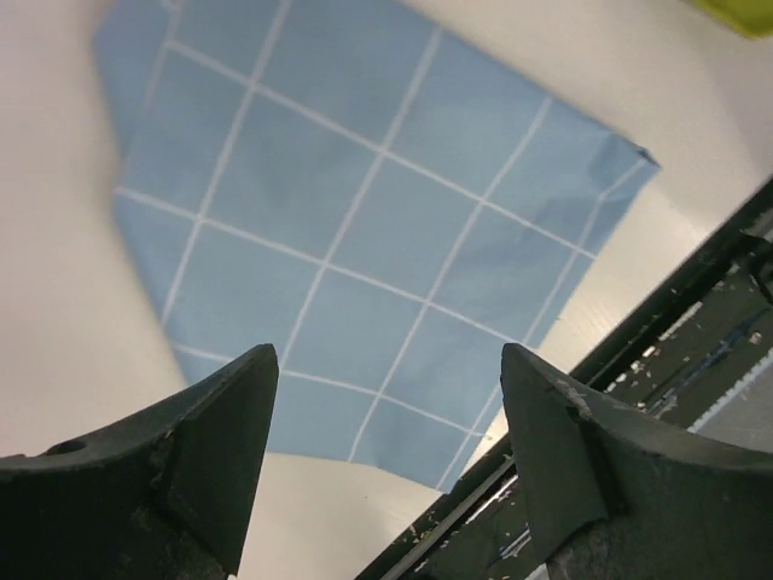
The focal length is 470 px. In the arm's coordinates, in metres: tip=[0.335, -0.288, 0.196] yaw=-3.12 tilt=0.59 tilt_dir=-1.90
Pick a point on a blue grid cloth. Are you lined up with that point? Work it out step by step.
Blue grid cloth: at (350, 192)
Where the gripper would land: (329, 234)
Error right in the picture ≈ 0.015 m
Error up in the picture ≈ 0.027 m
Picture right, in the arm's axes = (cos(yaw), sin(yaw)) = (cos(-3.12), sin(-3.12)) = (-1.000, -0.022)
Picture up, in the arm's axes = (-sin(yaw), cos(yaw)) = (0.022, -1.000)
Move = error right * picture right + error up * picture up = 0.015 * (-1.000, -0.022) + 0.027 * (0.022, -1.000) = (-0.014, -0.027) m
New position = tip + move = (0.335, -0.288) + (-0.014, -0.027) = (0.321, -0.315) m
Distance to move = sqrt((-0.014)^2 + (-0.027)^2) = 0.030 m
Lined up (within 0.02 m)? 0.030 >= 0.02, so no
